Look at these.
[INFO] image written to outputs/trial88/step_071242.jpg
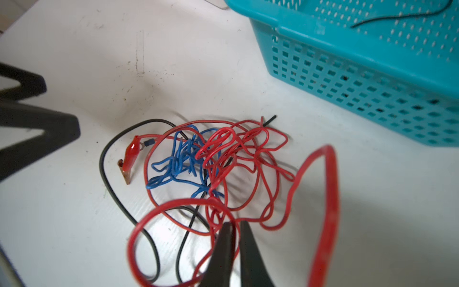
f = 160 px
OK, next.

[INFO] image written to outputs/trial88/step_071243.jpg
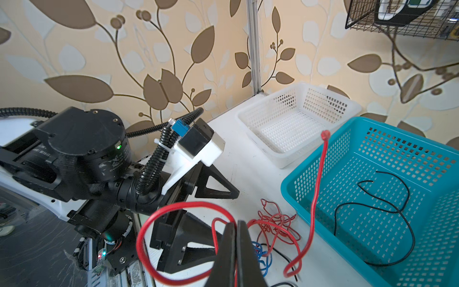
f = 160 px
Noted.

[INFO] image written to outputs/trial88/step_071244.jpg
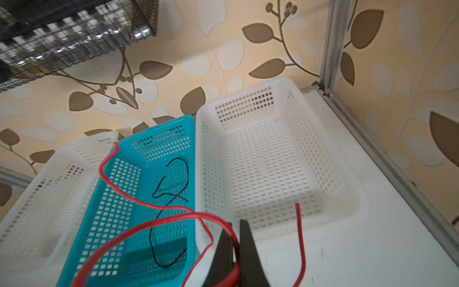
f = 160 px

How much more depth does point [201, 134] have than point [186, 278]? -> Approx. 16.4 centimetres
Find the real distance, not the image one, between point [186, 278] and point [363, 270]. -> Approx. 28.2 centimetres
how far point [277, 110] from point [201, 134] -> Approx. 23.5 centimetres
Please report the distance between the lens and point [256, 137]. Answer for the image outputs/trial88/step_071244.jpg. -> Approx. 47.4 centimetres
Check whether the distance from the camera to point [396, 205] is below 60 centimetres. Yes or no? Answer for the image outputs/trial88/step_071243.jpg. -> Yes
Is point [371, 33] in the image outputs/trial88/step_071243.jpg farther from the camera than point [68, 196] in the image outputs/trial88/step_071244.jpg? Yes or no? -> No
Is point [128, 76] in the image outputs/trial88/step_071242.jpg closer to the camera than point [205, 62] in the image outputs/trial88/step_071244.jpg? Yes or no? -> Yes
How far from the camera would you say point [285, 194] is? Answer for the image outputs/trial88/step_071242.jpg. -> Approx. 17.1 centimetres
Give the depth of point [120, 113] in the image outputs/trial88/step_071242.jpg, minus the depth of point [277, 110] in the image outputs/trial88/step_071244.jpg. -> -25.0 centimetres
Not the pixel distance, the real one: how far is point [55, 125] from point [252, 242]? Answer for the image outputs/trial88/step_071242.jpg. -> Approx. 13.7 centimetres
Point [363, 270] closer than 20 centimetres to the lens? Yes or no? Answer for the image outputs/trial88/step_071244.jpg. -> No
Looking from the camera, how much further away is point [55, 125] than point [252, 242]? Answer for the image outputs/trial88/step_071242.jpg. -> Approx. 2.6 centimetres
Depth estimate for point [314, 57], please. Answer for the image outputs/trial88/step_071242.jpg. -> Approx. 12.9 centimetres
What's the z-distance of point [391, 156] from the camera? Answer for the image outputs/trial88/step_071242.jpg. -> Approx. 16.9 centimetres
